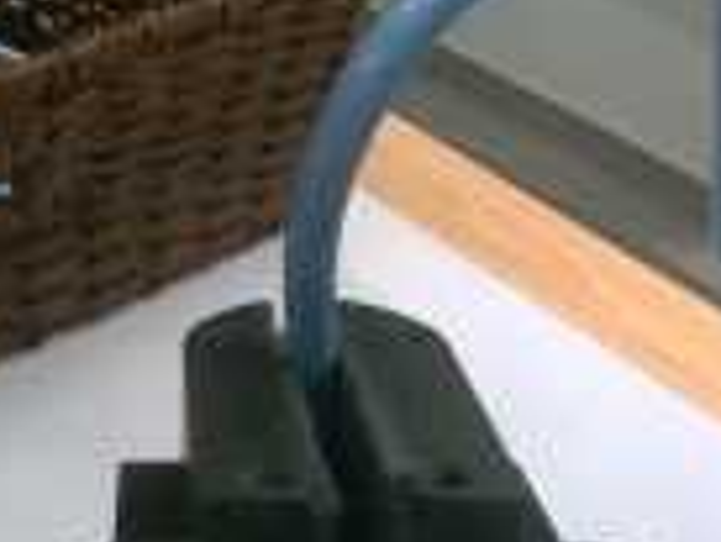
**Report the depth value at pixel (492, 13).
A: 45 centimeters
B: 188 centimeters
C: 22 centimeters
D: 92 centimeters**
B: 188 centimeters

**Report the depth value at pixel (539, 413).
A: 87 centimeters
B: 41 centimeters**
B: 41 centimeters

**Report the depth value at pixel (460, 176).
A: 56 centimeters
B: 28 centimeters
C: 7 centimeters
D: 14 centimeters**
A: 56 centimeters

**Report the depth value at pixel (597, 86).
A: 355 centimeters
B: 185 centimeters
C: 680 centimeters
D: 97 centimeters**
B: 185 centimeters

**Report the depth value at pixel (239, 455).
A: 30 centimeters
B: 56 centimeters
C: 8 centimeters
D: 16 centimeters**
C: 8 centimeters

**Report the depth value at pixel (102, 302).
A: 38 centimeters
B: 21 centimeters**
A: 38 centimeters

